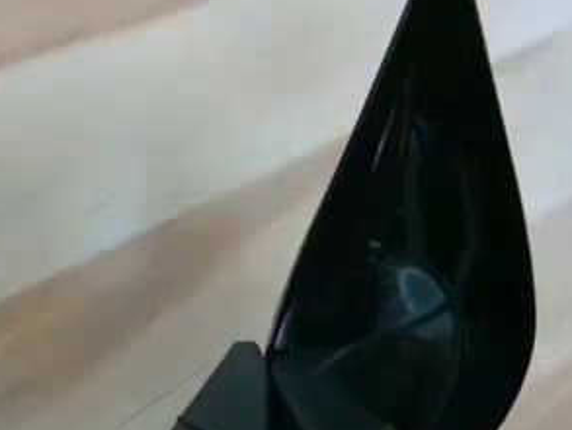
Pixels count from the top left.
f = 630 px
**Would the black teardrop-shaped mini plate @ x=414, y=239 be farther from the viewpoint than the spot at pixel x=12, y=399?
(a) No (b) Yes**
(a) No

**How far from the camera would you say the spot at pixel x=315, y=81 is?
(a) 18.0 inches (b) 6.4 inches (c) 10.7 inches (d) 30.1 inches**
(b) 6.4 inches

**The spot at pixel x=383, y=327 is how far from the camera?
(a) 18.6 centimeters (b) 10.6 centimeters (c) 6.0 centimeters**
(b) 10.6 centimeters

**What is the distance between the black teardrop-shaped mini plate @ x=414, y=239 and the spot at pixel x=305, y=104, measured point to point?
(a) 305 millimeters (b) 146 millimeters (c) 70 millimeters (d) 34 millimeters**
(c) 70 millimeters

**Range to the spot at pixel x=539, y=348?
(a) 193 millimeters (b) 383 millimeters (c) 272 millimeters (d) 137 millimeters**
(a) 193 millimeters

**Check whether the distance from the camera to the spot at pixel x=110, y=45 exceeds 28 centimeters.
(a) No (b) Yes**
(a) No

